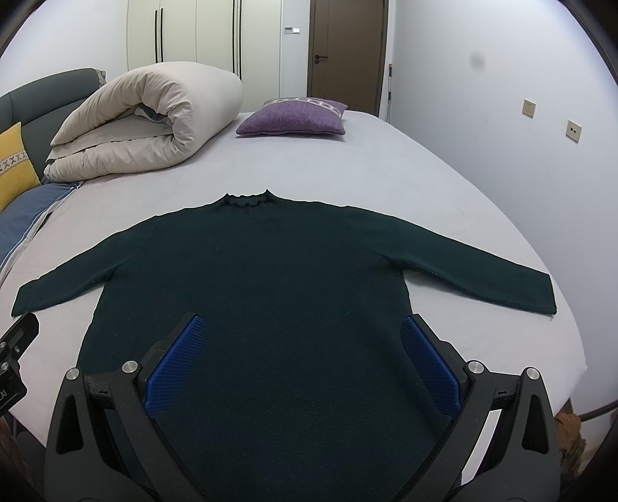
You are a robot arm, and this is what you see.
How far from the camera would you say the point at [395, 396] is? No need to be exact.
About 21cm.
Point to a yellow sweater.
I don't see any yellow sweater in this image.
Looking from the camera, how much further away is the point at [262, 216] than the dark green sweater at [266, 294]? No need to be exact.
About 13cm.
Point to a bed.
[386, 170]
